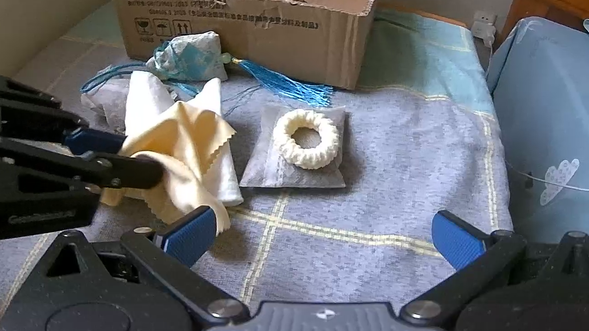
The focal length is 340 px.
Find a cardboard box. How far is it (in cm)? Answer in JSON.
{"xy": [325, 24], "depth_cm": 25.5}
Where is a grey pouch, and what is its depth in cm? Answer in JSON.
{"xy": [267, 171], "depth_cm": 21.4}
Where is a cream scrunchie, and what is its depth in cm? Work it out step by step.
Position in the image: (310, 158)
Edges: (274, 128), (338, 149)
Size in the image = √((338 − 274)² + (149 − 128)²) = 67 px
Physical size ≈ 4.4 cm
Distance = focal length × physical size / size in the image = 340 × 4.4 / 67 = 22.3 cm
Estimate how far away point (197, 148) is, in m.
0.199
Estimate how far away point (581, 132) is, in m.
0.508
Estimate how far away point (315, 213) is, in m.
0.209
